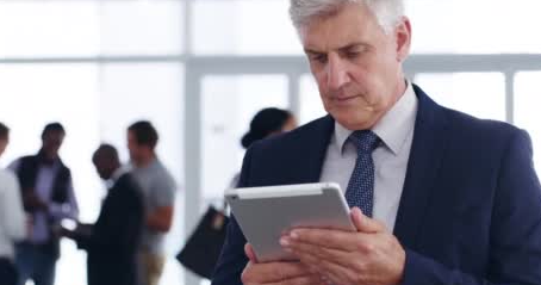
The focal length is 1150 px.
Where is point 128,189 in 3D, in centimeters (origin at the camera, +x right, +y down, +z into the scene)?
(-80, 26, 651)

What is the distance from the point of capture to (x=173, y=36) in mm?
10501

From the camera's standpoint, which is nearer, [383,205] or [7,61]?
[383,205]

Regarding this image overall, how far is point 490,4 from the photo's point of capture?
33.6ft

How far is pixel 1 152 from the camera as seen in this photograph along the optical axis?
277 inches

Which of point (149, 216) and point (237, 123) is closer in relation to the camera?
point (149, 216)

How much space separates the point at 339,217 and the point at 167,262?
868 cm

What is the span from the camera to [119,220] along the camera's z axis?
21.5 feet

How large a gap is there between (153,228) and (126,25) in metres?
3.87

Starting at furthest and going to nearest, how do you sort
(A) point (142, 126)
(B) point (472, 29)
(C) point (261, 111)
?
(B) point (472, 29)
(A) point (142, 126)
(C) point (261, 111)

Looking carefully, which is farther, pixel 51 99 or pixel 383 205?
pixel 51 99

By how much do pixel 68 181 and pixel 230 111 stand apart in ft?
8.23

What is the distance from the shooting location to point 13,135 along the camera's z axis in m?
10.6

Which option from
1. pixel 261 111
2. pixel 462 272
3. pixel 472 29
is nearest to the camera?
pixel 462 272

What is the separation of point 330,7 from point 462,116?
313 mm

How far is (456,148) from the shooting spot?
76.5 inches

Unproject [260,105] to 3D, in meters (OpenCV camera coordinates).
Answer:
(-0.09, -0.33, 10.36)

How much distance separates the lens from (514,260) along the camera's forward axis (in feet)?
6.09

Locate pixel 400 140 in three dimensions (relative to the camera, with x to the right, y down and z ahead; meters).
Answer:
(0.23, 0.00, 2.03)

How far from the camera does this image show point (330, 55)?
192 centimetres

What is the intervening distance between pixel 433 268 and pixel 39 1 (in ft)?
30.3

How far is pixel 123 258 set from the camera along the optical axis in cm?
664

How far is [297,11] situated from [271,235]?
1.27ft
